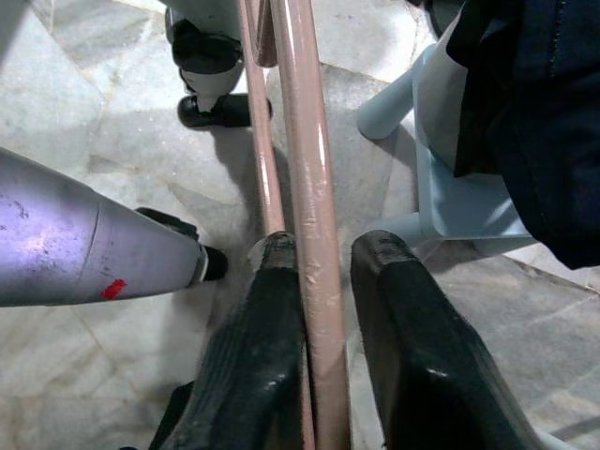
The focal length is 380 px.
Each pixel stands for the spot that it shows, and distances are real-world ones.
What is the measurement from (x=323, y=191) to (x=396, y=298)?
2.3 centimetres

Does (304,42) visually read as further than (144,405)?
No

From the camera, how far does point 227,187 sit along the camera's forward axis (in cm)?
73.5

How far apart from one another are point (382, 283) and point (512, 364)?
869mm

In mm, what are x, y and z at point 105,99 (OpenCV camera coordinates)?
(-372, -232, 727)

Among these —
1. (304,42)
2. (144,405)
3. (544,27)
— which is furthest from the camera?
(144,405)

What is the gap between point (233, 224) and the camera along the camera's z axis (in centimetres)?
73.1

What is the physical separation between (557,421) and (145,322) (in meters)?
0.842

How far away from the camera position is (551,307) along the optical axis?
798 millimetres

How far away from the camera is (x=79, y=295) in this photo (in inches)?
9.31

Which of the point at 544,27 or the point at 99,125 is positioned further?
the point at 99,125

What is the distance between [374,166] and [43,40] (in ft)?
2.263

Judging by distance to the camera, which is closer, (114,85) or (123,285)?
(123,285)

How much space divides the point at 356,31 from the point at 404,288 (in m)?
0.840

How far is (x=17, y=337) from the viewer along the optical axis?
0.691 m

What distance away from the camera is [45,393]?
0.688 meters

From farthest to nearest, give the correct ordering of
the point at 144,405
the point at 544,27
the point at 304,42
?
the point at 144,405, the point at 544,27, the point at 304,42

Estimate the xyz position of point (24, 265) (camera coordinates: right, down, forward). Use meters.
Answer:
(-0.141, 0.023, 0.195)

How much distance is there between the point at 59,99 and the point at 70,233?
0.647m

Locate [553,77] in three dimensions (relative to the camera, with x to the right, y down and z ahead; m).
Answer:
(0.146, -0.083, 0.219)

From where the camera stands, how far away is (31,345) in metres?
0.692

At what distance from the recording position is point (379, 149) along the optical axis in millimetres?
785

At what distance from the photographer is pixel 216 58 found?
16.18 inches
